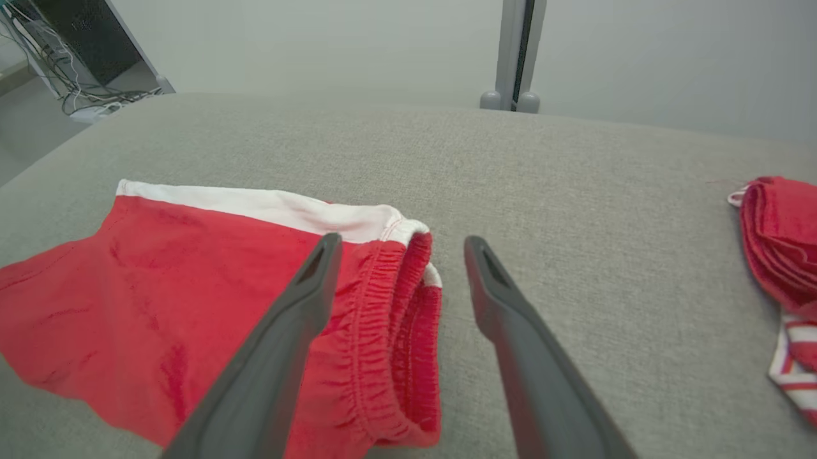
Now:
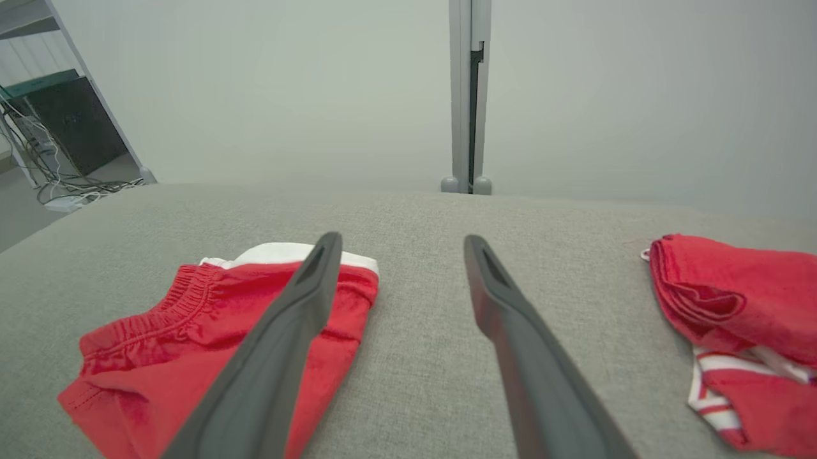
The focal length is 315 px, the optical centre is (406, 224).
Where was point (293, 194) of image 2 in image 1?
[318, 107]
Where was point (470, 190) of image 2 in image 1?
[512, 106]
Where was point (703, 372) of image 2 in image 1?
[791, 343]
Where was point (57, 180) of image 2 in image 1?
[78, 89]
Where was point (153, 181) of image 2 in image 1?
[171, 90]
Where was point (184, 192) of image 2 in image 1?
[202, 103]
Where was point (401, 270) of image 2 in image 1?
[444, 201]
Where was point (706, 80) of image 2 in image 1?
out of view
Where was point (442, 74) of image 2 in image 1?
out of view
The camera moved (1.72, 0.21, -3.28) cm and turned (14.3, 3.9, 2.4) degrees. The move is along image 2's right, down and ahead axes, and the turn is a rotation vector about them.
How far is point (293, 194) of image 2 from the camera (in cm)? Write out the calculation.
Match in image 1: (318, 107)
Lens distortion: small
Corrected for the turn = (318, 107) rotated by (-14.3, -3.9, -2.4) degrees = (297, 193)
Shift in x = 297 - 293 = 4 px, too small to triangulate
Depth by eye: about 44.5 cm
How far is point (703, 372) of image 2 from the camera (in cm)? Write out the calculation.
Match in image 1: (791, 343)
Lens distortion: too large to triangulate
Depth by eye: about 17.4 cm
